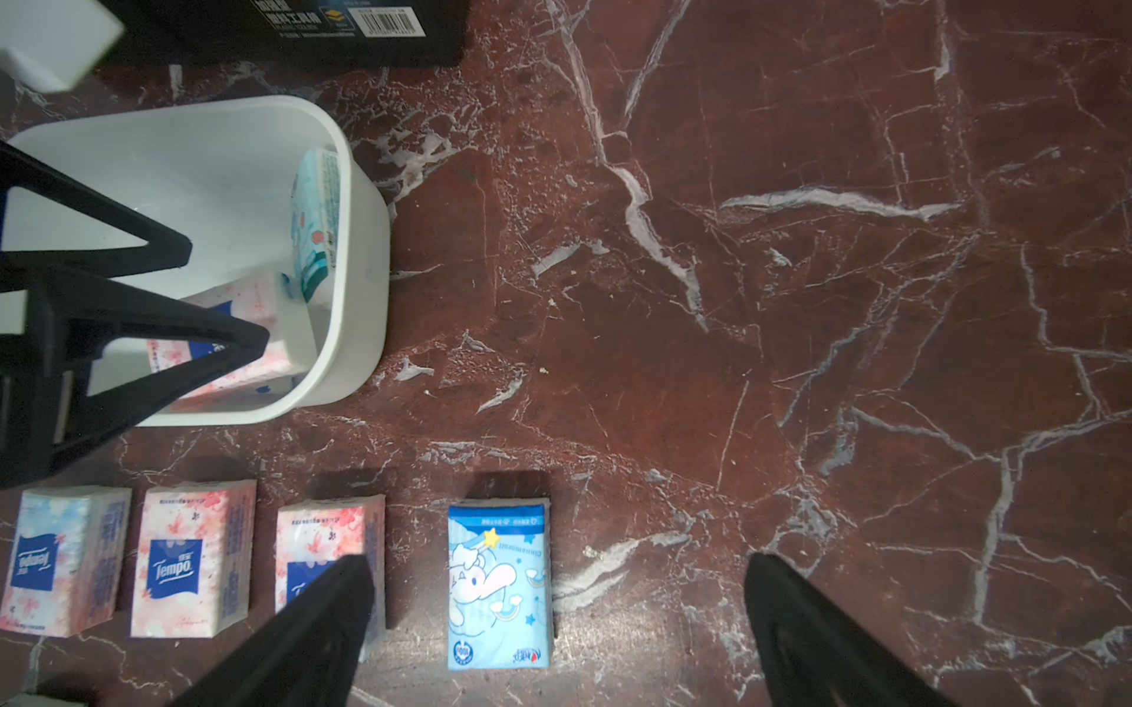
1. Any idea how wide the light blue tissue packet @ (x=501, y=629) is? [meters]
about 0.052 m
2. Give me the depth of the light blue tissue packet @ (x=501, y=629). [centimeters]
about 20.1 cm
